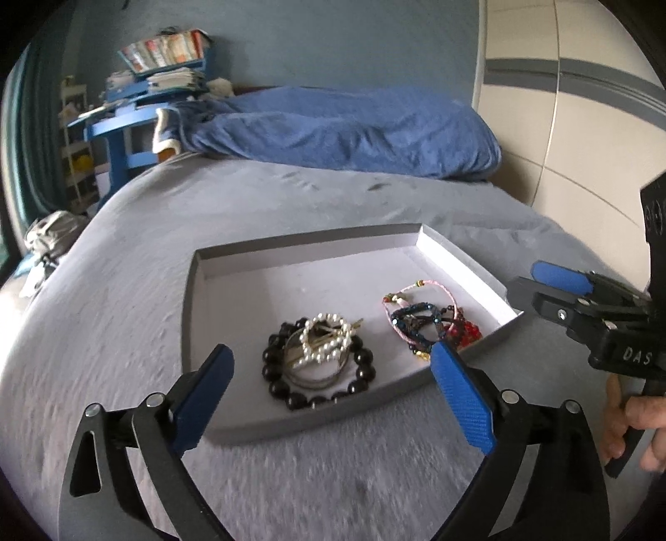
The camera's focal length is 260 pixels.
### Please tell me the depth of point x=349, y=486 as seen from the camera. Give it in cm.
roughly 11.2 centimetres

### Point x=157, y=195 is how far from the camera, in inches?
roughly 17.5 inches

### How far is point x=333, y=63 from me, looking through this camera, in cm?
roughly 122.4 centimetres

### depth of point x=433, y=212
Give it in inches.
roughly 19.9 inches

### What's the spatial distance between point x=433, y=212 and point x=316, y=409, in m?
roughly 0.489 metres

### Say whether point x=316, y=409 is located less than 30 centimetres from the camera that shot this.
yes

